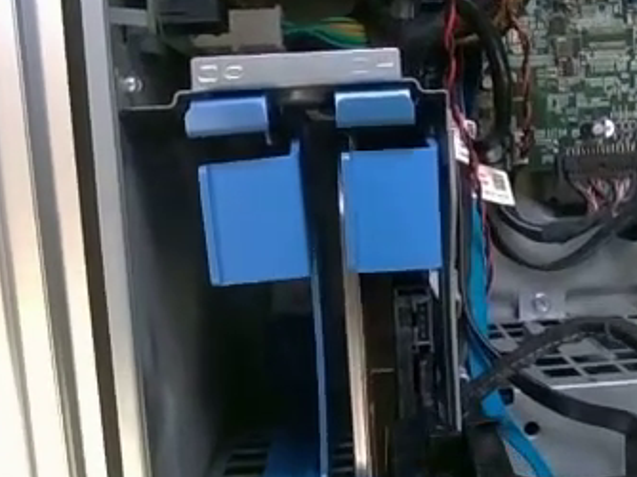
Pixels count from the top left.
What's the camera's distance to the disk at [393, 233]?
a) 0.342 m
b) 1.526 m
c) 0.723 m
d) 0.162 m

d

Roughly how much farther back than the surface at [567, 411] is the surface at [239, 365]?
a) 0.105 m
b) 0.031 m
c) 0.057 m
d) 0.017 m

c

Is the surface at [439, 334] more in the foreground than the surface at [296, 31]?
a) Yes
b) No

a

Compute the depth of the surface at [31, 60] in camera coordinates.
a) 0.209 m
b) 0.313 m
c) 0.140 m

b

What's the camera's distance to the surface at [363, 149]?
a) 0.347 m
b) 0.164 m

b

